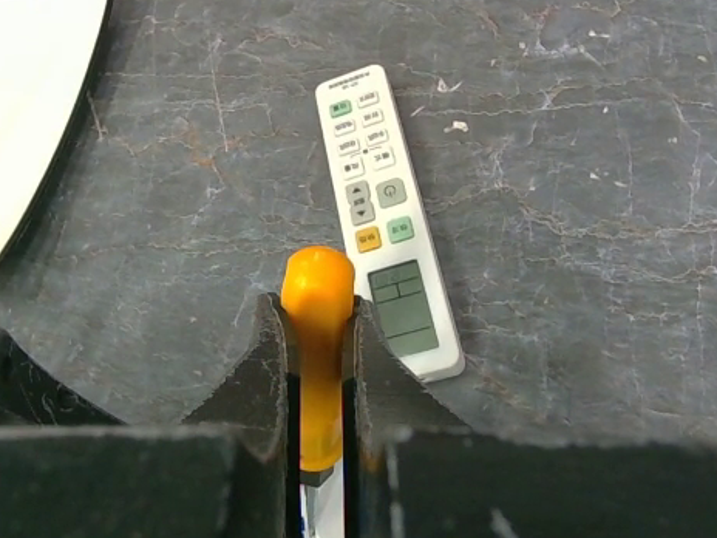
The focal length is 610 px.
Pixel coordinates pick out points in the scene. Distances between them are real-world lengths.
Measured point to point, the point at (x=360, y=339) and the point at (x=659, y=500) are 9.2 centimetres apart.
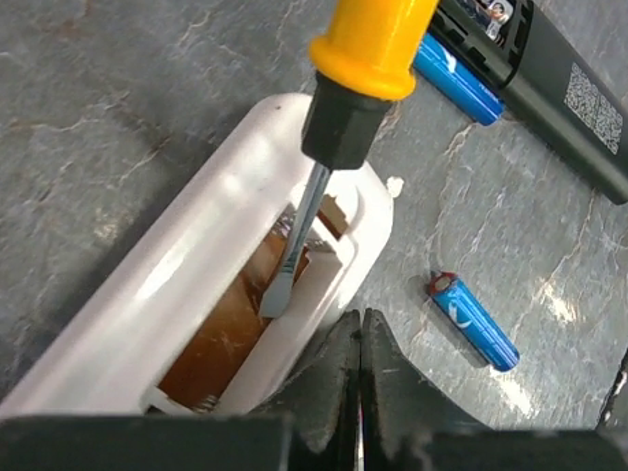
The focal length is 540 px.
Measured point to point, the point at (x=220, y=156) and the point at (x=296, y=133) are 1.9 centimetres apart.
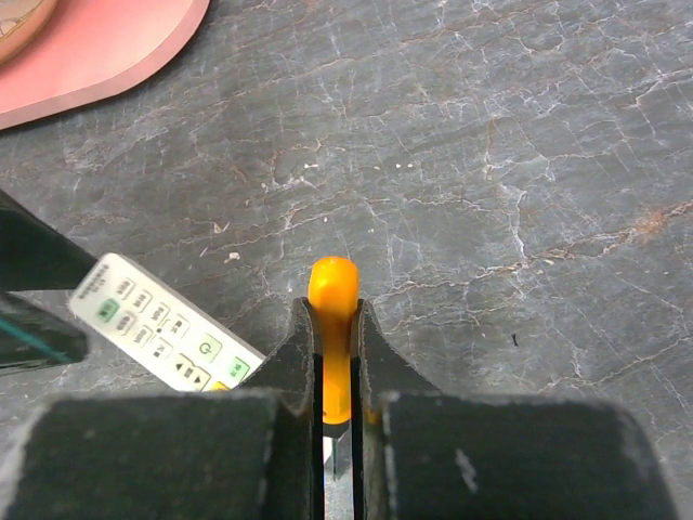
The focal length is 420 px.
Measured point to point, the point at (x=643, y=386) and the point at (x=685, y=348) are 2.6 centimetres apart.
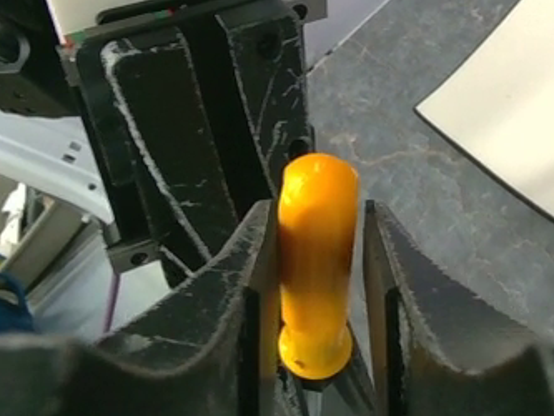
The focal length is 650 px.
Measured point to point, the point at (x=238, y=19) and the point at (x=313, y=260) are 7.5 centimetres apart.
